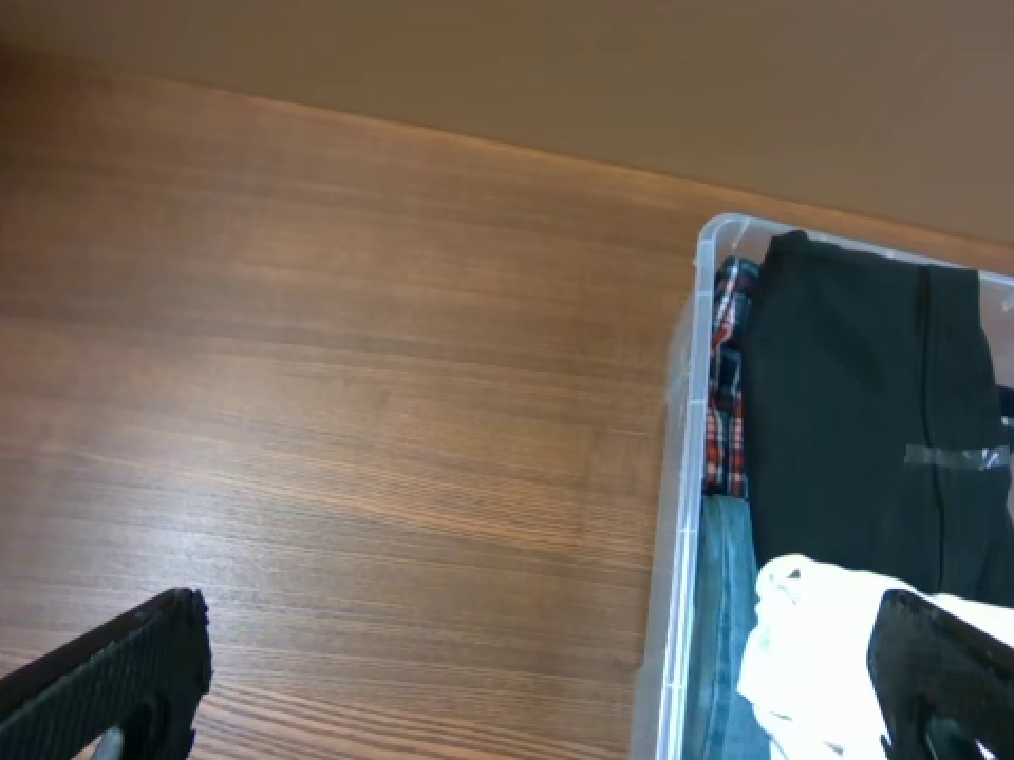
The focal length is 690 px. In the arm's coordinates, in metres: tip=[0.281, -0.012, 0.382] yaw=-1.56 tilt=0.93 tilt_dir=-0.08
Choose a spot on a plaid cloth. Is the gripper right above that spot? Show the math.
Plaid cloth: at (738, 273)
Spot straight below the gripper: (468, 706)
Error right in the picture ≈ 0.170 m
Error up in the picture ≈ 0.275 m
Picture right, in the arm's axes = (cos(yaw), sin(yaw)) = (cos(-1.56), sin(-1.56)) = (0.011, -1.000)
Picture up, in the arm's axes = (-sin(yaw), cos(yaw)) = (1.000, 0.011)
Move = error right × picture right + error up × picture up = 0.170 × (0.011, -1.000) + 0.275 × (1.000, 0.011) = (0.277, -0.167) m
Goal = tip + move = (0.281, -0.012) + (0.277, -0.167) = (0.558, -0.179) m
Length of the move = √(0.277² + (-0.167)²) = 0.323 m
Lined up (within 0.02 m)? 0.323 ≥ 0.02, so no
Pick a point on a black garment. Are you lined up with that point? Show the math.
Black garment: at (869, 366)
Spot straight below the gripper: (468, 706)
Error right in the picture ≈ 0.247 m
Error up in the picture ≈ 0.202 m
Picture right, in the arm's axes = (cos(yaw), sin(yaw)) = (cos(-1.56), sin(-1.56)) = (0.011, -1.000)
Picture up, in the arm's axes = (-sin(yaw), cos(yaw)) = (1.000, 0.011)
Move = error right × picture right + error up × picture up = 0.247 × (0.011, -1.000) + 0.202 × (1.000, 0.011) = (0.205, -0.245) m
Goal = tip + move = (0.281, -0.012) + (0.205, -0.245) = (0.486, -0.257) m
Length of the move = √(0.205² + (-0.245)²) = 0.319 m
Lined up (within 0.02 m)? 0.319 ≥ 0.02, so no
